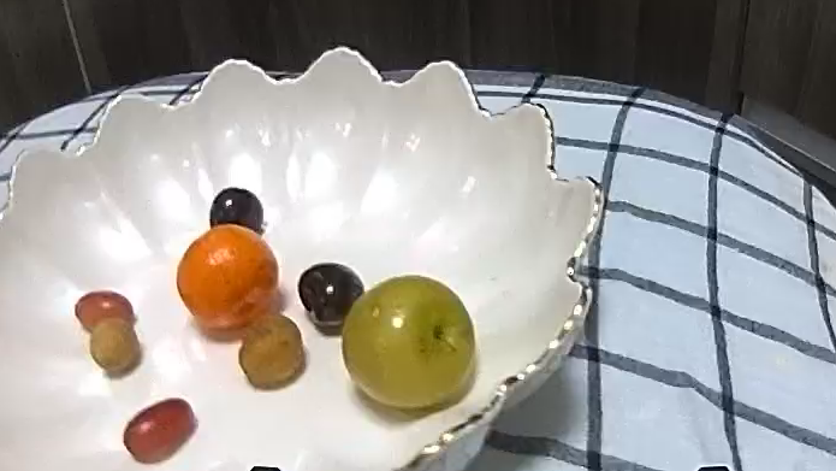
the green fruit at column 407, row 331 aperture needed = 48 millimeters
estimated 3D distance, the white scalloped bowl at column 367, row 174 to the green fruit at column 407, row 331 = 141 millimeters
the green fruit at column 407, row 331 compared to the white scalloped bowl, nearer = The green fruit
